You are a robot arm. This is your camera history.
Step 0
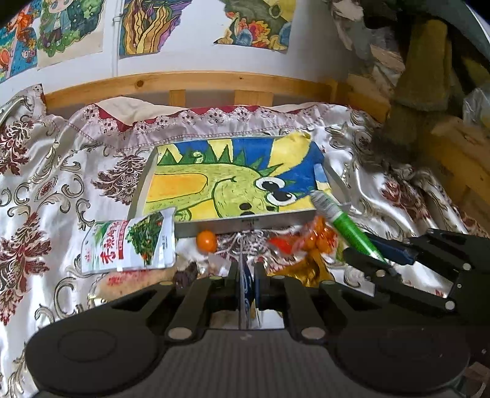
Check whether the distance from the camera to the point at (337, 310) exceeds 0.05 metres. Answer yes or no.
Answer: Yes.
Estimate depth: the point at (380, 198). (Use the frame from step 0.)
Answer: 0.382 metres.
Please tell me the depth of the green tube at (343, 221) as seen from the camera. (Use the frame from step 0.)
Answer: 0.189 metres.
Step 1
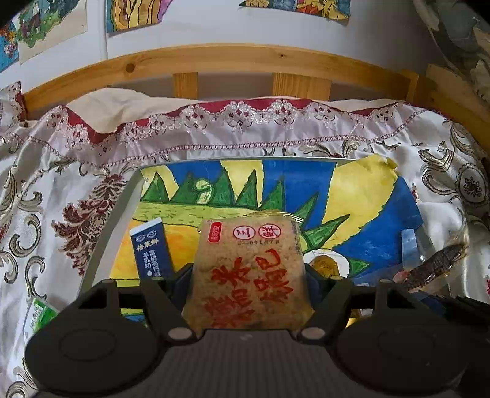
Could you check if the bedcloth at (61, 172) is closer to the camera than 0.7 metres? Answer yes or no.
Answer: Yes.
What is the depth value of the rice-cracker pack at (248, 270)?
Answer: 0.133 metres.
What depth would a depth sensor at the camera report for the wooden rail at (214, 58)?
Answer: 0.340 metres.
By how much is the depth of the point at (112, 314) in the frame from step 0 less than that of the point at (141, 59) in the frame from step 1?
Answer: 0.259 metres.
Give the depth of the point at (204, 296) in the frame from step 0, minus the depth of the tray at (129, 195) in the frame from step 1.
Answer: -0.195 metres.
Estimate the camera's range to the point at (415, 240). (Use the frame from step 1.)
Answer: 0.195 metres.
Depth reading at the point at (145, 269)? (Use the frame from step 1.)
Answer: 0.218 metres.
